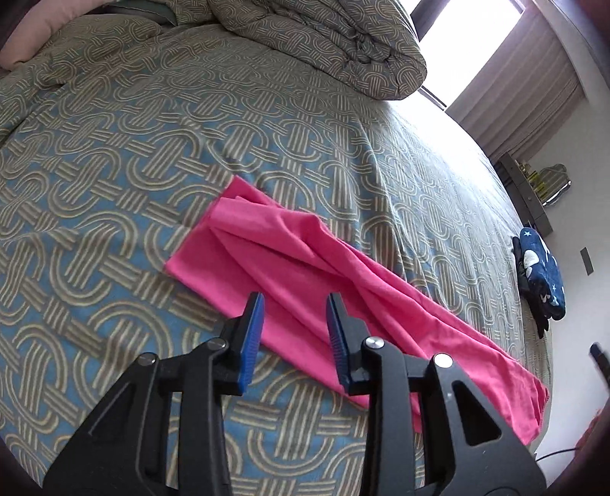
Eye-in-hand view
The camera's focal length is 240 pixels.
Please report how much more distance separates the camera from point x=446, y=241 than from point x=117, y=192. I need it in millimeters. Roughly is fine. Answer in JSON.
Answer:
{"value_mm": 152}
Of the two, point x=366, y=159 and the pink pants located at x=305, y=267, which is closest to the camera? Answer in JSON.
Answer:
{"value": "pink pants located at x=305, y=267"}
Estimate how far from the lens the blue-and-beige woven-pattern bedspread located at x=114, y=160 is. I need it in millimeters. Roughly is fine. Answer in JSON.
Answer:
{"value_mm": 170}
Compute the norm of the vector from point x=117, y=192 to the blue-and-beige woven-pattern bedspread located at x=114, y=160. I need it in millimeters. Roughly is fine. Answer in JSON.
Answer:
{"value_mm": 44}
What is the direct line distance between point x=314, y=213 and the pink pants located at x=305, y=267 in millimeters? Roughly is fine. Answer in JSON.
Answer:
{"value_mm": 67}
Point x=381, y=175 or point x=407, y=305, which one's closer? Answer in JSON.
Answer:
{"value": "point x=407, y=305"}
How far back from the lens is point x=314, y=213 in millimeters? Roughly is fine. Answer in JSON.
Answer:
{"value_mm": 230}
